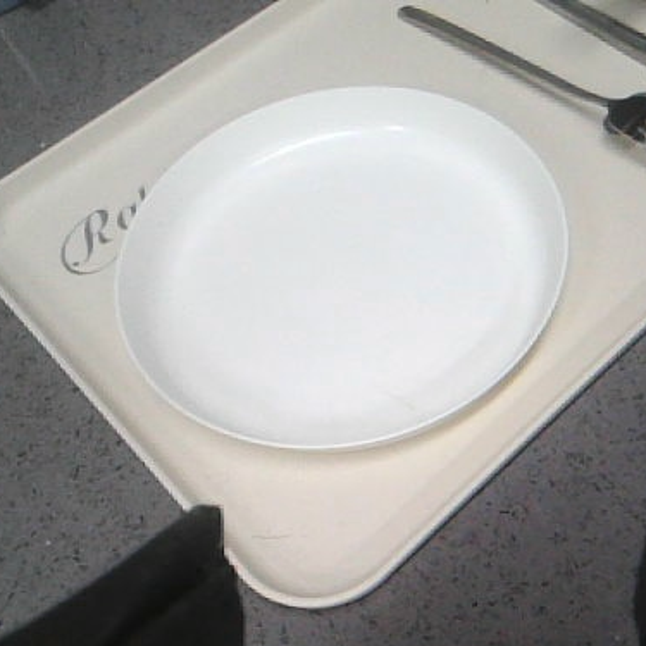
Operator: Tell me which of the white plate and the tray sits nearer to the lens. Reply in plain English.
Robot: Pretty sure it's the tray.
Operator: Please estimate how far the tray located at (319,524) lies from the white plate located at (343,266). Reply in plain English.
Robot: About 11.7cm apart.
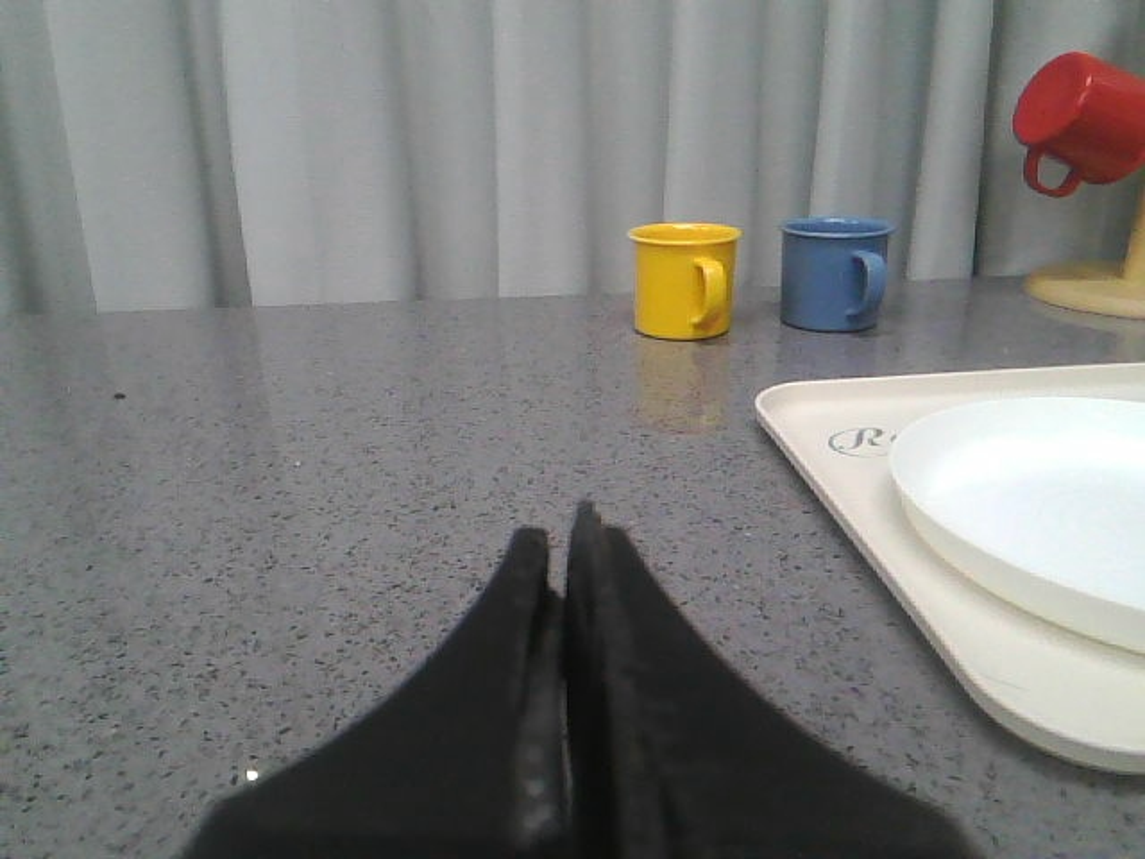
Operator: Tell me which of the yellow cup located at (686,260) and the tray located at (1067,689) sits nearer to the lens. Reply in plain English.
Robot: Pretty sure it's the tray.
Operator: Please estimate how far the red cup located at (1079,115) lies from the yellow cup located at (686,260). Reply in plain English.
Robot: About 28.4cm apart.
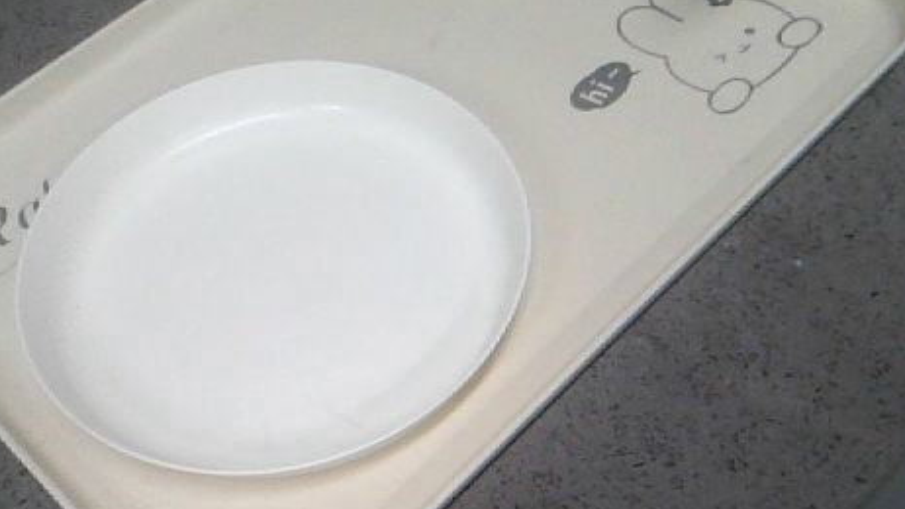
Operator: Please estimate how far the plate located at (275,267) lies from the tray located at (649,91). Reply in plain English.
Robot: About 16.8cm apart.
